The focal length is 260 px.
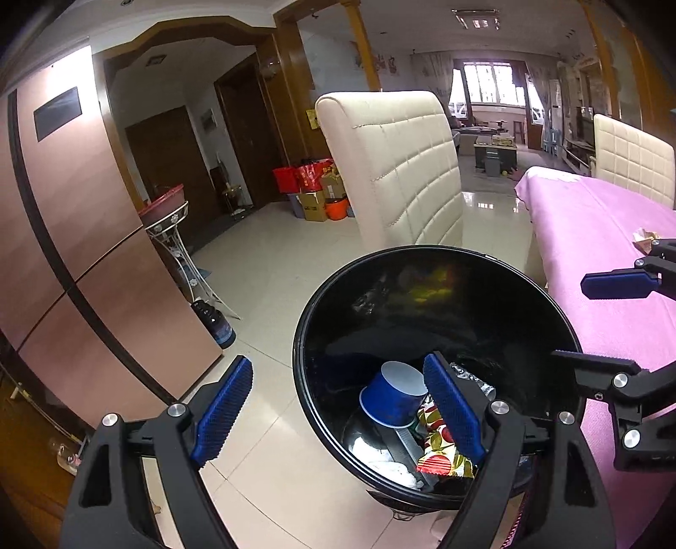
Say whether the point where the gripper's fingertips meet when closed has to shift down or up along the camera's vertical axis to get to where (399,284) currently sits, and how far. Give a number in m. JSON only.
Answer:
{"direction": "up", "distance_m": 0.038}

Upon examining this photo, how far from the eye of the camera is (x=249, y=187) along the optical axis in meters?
3.075

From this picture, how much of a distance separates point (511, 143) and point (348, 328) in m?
3.418

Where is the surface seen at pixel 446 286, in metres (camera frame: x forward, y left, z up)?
(0.240, -0.106, 0.001)

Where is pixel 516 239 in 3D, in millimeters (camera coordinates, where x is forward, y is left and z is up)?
(1479, -1233, 337)

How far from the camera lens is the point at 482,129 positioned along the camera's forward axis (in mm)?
3333

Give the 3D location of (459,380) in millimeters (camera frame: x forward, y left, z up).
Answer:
(86, -45, -35)

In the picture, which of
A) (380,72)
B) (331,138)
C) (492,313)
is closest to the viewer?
(492,313)

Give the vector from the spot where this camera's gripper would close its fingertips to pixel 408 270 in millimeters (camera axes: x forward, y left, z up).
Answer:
(104, -65, 52)

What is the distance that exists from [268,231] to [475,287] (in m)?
2.510

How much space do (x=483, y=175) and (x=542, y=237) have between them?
3.023m

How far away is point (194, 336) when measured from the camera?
1.075 m

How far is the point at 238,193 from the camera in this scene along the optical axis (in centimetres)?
322.0

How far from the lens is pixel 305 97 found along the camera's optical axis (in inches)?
78.05

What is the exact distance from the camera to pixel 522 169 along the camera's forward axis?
2.574 metres

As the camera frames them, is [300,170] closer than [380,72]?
Yes

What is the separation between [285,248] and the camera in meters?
2.100

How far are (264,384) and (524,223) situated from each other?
6.818ft

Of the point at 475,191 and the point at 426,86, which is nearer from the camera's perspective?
the point at 475,191

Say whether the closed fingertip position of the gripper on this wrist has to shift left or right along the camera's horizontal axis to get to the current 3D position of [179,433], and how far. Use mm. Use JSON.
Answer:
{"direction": "left", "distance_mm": 48}

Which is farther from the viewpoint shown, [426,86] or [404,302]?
[426,86]

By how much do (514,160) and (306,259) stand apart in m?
2.706

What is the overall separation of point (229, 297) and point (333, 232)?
98.3 centimetres

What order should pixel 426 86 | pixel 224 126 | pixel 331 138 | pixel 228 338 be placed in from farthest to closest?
pixel 426 86
pixel 224 126
pixel 228 338
pixel 331 138

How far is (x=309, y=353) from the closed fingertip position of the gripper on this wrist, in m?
0.041

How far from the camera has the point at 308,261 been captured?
6.061ft

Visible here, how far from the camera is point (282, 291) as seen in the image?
161.9 cm
